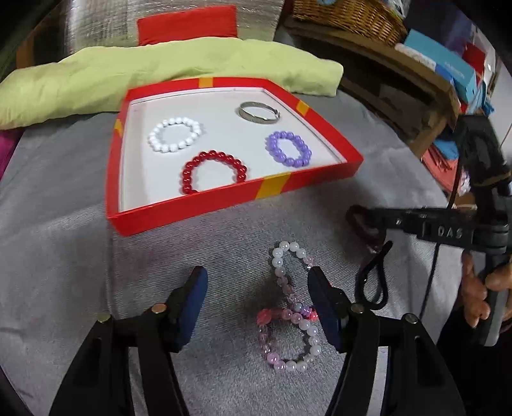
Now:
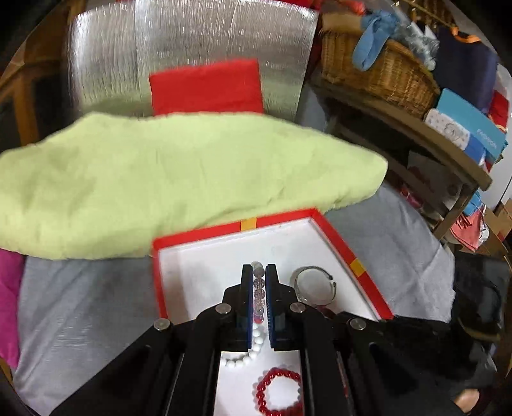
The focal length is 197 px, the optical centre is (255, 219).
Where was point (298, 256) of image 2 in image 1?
[247, 102]
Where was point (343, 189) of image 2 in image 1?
[293, 70]
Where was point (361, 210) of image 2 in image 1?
[318, 99]
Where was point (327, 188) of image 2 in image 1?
[278, 69]
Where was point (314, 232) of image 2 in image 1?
[266, 96]
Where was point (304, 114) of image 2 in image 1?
hidden
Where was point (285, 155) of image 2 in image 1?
[244, 50]
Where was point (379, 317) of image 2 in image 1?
[332, 147]
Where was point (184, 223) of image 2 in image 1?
[153, 77]
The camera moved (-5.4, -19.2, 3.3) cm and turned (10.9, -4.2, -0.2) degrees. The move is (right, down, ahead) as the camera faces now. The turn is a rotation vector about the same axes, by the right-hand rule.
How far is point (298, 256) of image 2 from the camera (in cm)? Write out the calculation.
Same point in image 1: (247, 102)
Lens distortion: too large to triangulate
Estimated depth ≈ 28.3 cm
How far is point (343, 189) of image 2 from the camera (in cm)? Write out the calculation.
Same point in image 1: (293, 70)
Lens distortion: too large to triangulate
Estimated depth ≈ 34.3 cm
